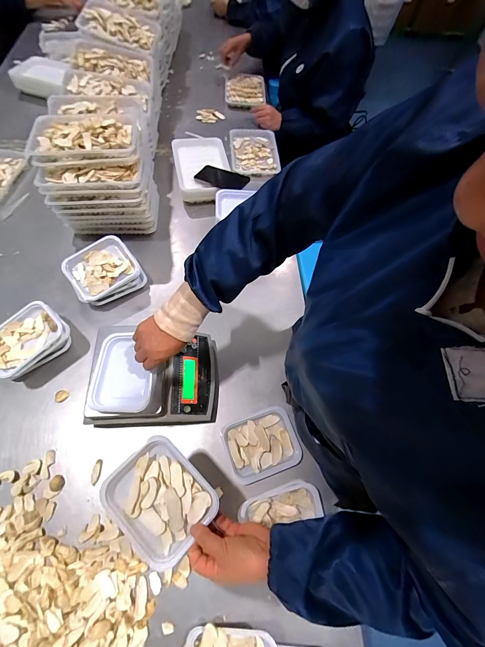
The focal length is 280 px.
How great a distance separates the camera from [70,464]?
54.9 centimetres

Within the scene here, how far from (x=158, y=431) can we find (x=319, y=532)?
35.0 centimetres

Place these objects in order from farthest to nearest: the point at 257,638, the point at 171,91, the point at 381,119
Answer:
the point at 171,91, the point at 257,638, the point at 381,119

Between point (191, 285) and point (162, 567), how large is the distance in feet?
1.261

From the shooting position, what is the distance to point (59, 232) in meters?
0.801

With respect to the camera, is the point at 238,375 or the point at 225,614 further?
the point at 238,375

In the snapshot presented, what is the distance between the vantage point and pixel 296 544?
35.2cm

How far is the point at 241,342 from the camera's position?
0.695 metres

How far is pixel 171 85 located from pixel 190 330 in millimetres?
1252

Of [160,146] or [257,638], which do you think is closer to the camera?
[257,638]

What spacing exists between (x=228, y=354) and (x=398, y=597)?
0.479 meters

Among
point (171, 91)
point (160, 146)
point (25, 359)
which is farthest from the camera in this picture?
point (171, 91)

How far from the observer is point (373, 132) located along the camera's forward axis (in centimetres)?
27.3

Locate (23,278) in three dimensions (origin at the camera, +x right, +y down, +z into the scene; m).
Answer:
(-0.563, -0.115, 0.723)

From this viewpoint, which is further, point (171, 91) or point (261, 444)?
point (171, 91)

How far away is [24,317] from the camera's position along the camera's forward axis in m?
0.600

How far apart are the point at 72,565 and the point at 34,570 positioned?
5.6 centimetres

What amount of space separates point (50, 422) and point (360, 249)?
2.143ft

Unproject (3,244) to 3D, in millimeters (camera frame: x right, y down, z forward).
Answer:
(-645, -213, 761)

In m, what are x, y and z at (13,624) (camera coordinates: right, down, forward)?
(-0.333, 0.438, 0.410)

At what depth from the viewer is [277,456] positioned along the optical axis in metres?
0.576

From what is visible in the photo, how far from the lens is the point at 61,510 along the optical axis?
514 mm

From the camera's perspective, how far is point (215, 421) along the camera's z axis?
0.601 meters
